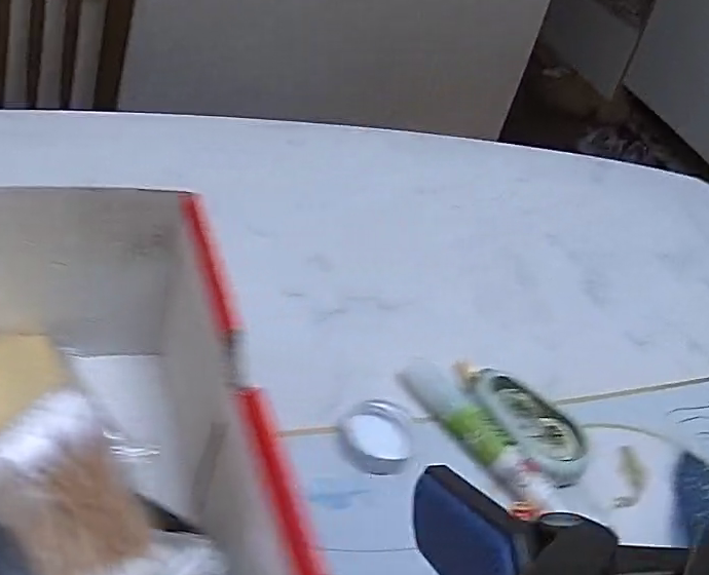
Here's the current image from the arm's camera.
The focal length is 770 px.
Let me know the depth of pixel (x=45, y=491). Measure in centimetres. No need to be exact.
The estimated depth of pixel (x=45, y=491) from the camera is 22 cm.
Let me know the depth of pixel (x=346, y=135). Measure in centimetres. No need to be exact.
The estimated depth of pixel (x=346, y=135) from the camera is 64 cm.
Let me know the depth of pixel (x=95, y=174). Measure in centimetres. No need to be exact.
The estimated depth of pixel (x=95, y=174) from the camera is 51 cm.
